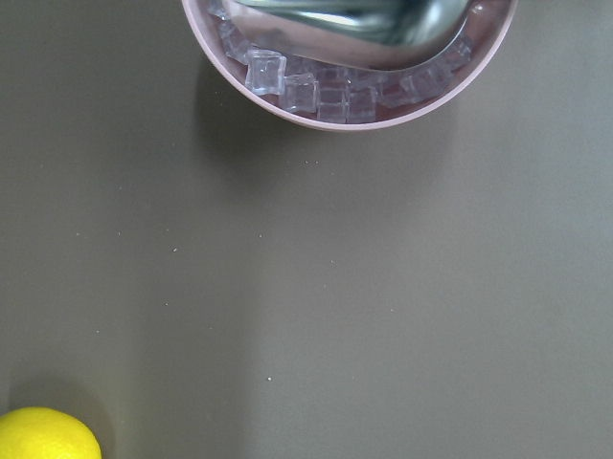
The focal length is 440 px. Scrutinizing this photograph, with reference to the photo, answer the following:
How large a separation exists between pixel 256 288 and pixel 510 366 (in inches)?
8.36

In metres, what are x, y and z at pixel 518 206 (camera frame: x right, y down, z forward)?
(0.169, -0.018, 0.354)

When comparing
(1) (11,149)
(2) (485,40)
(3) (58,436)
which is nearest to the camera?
(2) (485,40)

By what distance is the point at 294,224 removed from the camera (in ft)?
1.154

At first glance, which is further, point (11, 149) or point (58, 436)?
point (11, 149)

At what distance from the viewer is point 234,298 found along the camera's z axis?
35.1 cm

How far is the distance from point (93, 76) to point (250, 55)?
15.0cm

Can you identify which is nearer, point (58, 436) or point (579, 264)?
point (58, 436)

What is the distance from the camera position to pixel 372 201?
352mm

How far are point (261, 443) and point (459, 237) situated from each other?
8.91 inches

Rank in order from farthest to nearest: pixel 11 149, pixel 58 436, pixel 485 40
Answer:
1. pixel 11 149
2. pixel 58 436
3. pixel 485 40

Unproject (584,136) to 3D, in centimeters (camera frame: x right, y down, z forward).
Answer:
(22.3, -7.4, 35.5)

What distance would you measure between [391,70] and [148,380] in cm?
29.1

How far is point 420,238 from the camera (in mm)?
353

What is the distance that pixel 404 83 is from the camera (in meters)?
0.289

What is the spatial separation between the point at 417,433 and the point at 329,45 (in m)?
0.296

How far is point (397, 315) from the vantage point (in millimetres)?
352

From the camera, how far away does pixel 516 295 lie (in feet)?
1.160

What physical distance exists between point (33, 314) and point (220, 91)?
23.1cm

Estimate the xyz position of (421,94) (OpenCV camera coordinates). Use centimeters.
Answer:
(7.4, -8.7, 28.7)

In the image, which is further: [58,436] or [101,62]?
[101,62]

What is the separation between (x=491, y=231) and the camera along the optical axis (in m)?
0.354

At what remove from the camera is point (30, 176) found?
0.350 m
